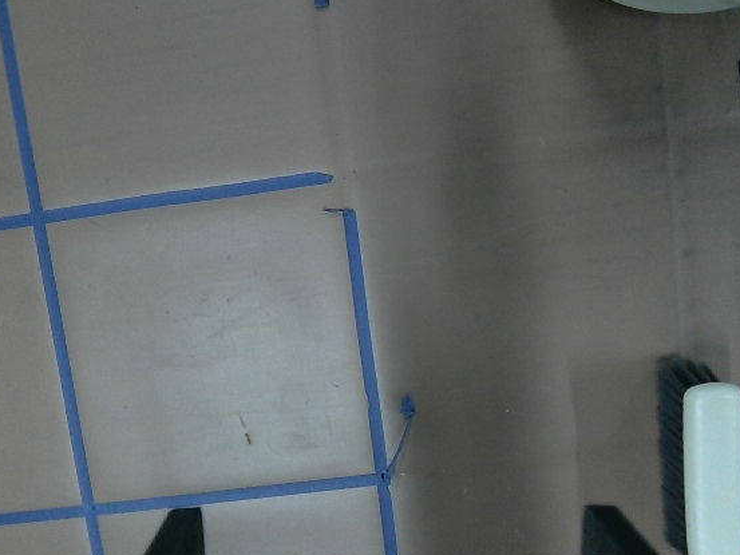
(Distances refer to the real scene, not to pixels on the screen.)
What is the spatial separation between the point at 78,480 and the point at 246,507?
0.457ft

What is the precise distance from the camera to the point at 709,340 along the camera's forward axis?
0.473 m

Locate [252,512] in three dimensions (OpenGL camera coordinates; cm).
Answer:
(-9.5, -18.9, -49.0)

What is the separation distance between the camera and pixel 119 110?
46.9 centimetres

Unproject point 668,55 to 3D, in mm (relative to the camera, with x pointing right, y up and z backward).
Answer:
(215, 160, -458)

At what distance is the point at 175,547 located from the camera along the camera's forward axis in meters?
0.122

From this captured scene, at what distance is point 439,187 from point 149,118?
0.226 metres

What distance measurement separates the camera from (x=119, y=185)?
474mm

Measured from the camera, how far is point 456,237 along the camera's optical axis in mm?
471

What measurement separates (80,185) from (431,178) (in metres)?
0.269

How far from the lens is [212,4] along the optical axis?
0.462 m

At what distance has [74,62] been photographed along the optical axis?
1.533 ft

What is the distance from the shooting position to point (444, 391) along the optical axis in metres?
0.480

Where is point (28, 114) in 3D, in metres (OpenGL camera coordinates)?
(-0.262, 0.125, -0.471)

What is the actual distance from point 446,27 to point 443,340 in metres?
0.231

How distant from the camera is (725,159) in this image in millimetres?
463

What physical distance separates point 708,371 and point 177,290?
408 mm

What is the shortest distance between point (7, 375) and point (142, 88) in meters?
0.251
